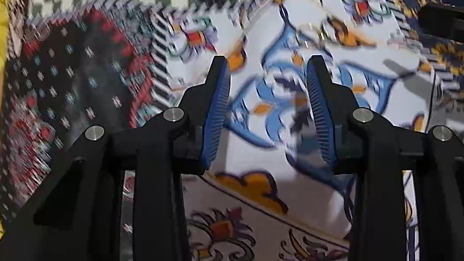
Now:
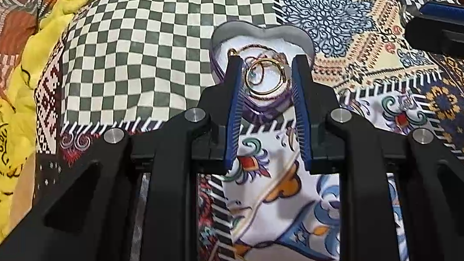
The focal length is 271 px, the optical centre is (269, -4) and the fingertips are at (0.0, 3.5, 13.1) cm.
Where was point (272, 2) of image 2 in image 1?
out of view
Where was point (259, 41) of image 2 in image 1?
out of view
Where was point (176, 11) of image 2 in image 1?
out of view
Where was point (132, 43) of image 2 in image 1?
out of view
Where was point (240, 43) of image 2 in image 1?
out of view
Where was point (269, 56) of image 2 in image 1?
out of view
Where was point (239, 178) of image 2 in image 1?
[184, 54]
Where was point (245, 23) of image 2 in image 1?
out of view
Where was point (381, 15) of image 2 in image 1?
out of view
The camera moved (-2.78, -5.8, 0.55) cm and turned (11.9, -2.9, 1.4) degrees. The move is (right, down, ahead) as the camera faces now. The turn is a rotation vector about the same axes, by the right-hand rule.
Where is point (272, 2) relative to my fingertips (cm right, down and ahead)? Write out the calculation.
Same point in image 1: out of view, so can't triangulate
Depth by eye ≈ 32.9 cm
Right of the camera = (x - centre x) × depth / focal length = (272 - 269) × 32.9 / 271 = 0.4 cm
Down from the camera = (y - centre y) × depth / focal length = (2 - (-4)) × 32.9 / 271 = 0.7 cm
Offset = (right, down, depth) - fingertips = (0.4, 0.7, 32.9) - (0.0, 3.5, 13.1) = (0.4, -2.8, 19.8) cm
Between the fingers? no
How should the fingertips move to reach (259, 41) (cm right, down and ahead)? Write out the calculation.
Same point in image 1: out of view, so can't triangulate
Depth by eye ≈ 26.7 cm
Right of the camera = (x - centre x) × depth / focal length = (259 - 269) × 26.7 / 271 = -1.0 cm
Down from the camera = (y - centre y) × depth / focal length = (41 - (-4)) × 26.7 / 271 = 4.4 cm
Offset = (right, down, depth) - fingertips = (-1.0, 4.4, 26.7) - (0.0, 3.5, 13.1) = (-1.0, 0.9, 13.6) cm
Between the fingers? no
